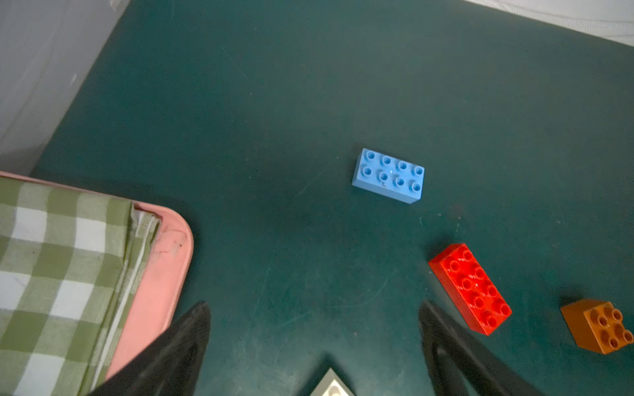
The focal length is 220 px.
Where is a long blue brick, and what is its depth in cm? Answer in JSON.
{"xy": [386, 175], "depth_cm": 20.8}
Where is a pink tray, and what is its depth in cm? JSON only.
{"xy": [157, 294], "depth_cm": 17.7}
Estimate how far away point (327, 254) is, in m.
0.203
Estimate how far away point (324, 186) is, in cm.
22.2
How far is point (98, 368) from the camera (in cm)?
15.5
